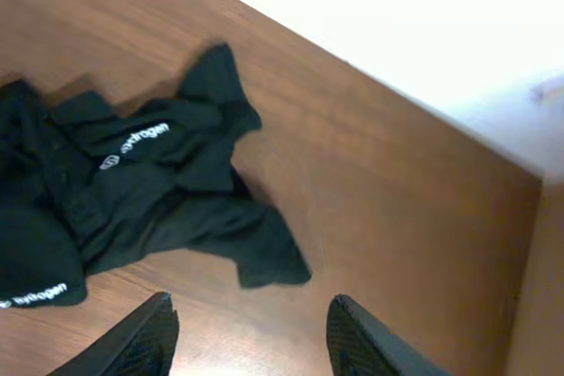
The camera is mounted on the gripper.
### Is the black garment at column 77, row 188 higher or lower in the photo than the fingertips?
The black garment at column 77, row 188 is higher in the photo.

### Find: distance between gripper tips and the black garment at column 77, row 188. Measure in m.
0.333 meters in a straight line.

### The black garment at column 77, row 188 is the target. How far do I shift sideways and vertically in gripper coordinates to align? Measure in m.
Shift 0.191 meters to the left and 0.083 meters down.

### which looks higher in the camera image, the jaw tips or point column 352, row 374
The jaw tips are higher in the camera image.

